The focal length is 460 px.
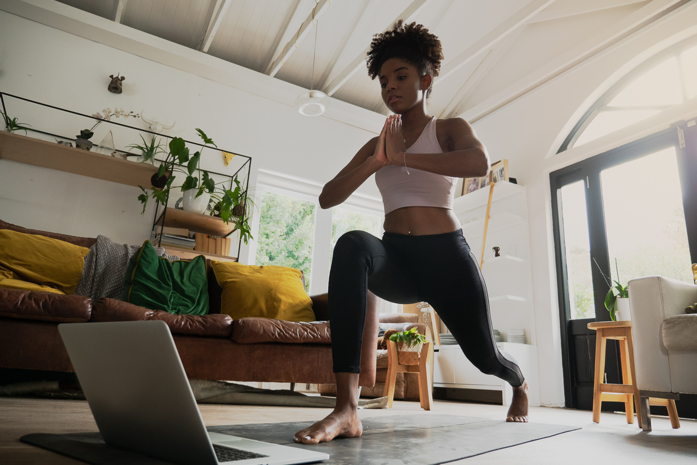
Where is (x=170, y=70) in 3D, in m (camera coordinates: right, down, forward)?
(-1.70, -1.55, 4.43)

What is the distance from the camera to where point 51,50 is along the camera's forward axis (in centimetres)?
394

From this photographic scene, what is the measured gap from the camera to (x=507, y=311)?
172 inches

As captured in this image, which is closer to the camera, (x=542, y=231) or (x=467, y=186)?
(x=542, y=231)

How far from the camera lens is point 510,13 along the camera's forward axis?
4.39 m

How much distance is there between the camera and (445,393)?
439 cm

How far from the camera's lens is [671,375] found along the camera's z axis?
1.68 m

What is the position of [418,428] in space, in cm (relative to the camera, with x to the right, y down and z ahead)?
(21, 58, 137)

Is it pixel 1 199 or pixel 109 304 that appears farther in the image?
pixel 1 199

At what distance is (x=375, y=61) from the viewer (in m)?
1.75

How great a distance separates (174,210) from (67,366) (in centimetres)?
191

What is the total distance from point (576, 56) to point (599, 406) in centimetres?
302

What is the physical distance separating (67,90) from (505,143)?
4095mm

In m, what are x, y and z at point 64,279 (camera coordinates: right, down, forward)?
(-1.59, 0.26, 2.59)

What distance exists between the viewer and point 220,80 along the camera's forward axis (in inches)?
183

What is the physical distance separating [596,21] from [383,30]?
1.87 m

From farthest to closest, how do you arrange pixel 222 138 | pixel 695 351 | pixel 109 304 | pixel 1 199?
pixel 222 138 > pixel 1 199 > pixel 109 304 > pixel 695 351

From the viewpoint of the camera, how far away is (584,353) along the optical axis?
370cm

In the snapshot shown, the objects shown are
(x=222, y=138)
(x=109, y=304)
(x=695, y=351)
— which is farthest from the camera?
(x=222, y=138)

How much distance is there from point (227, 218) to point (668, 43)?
3.72m

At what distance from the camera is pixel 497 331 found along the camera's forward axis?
4102 millimetres

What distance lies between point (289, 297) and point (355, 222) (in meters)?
2.59

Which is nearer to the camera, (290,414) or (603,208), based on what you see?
(290,414)
